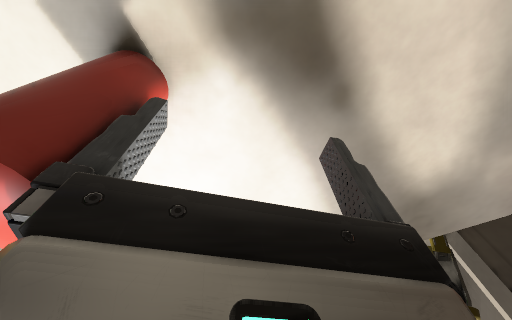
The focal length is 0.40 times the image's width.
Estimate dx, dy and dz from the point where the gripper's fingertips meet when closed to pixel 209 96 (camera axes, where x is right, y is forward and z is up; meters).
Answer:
(-0.036, 0.035, 0.035)

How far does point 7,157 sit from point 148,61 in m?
0.122

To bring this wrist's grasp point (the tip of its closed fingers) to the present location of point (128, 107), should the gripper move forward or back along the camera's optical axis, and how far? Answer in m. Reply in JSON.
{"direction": "back", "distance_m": 0.027}

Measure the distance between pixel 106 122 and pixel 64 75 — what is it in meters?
0.033

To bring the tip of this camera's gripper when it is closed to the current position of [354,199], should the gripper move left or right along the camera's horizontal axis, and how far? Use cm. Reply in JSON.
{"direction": "right", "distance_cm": 5.6}

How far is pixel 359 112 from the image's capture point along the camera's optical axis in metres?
0.198

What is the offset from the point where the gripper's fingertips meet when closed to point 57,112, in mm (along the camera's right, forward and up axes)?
(-76, -64, -1)

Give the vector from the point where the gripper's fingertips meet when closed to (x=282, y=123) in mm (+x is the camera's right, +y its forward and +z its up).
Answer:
(29, 52, 14)

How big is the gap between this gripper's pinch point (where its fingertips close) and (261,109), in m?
0.051

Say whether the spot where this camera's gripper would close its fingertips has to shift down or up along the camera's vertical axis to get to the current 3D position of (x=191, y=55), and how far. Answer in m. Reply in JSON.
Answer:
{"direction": "up", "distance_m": 0.061}

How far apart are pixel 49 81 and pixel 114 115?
28mm

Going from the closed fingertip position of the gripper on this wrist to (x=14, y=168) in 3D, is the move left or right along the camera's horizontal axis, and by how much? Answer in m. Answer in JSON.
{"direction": "left", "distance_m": 0.071}

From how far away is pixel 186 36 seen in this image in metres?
0.160

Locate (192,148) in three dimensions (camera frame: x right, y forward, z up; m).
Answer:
(-0.063, 0.217, 0.011)

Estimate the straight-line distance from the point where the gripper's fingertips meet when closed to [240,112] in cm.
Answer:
5.1

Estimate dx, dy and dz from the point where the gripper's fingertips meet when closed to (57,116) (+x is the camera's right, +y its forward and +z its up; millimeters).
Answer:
(-75, -65, -2)

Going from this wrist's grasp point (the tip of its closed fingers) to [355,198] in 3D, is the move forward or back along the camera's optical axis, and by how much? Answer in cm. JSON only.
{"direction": "back", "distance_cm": 3.9}

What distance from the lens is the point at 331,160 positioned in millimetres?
146

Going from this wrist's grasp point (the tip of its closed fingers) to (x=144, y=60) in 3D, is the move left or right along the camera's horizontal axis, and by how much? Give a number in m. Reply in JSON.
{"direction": "left", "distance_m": 0.079}

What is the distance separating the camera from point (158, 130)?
129 millimetres
